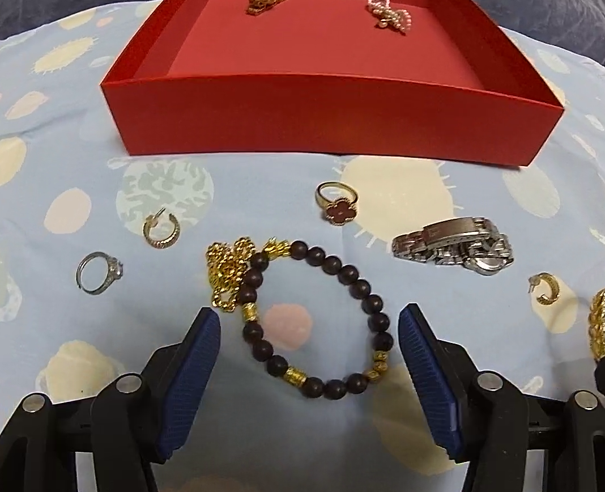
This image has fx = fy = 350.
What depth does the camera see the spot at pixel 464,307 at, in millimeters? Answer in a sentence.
By my estimate, the spot at pixel 464,307 is 144 mm from the camera.

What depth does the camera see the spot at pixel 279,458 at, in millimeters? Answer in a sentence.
By my estimate, the spot at pixel 279,458 is 110 mm from the camera.

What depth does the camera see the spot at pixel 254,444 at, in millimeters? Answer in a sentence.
By my estimate, the spot at pixel 254,444 is 112 mm from the camera.

